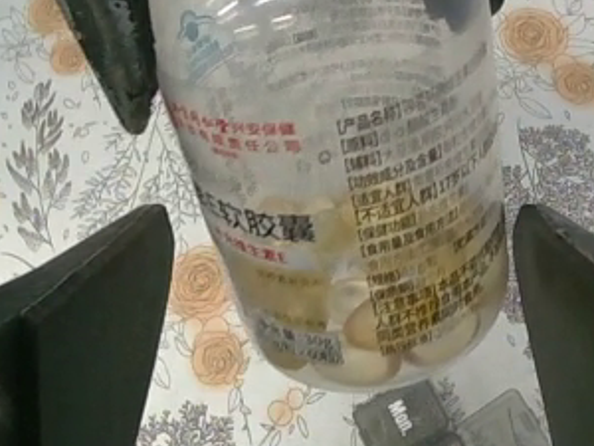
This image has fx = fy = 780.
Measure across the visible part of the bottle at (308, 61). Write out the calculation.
Real span ≈ 4.6 cm
Edges: (160, 88), (490, 30)
Span in pixels = √((490 − 160)² + (88 − 30)²) = 335 px
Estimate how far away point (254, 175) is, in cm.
10.3
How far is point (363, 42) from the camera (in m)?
0.095
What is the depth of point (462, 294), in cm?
12.3
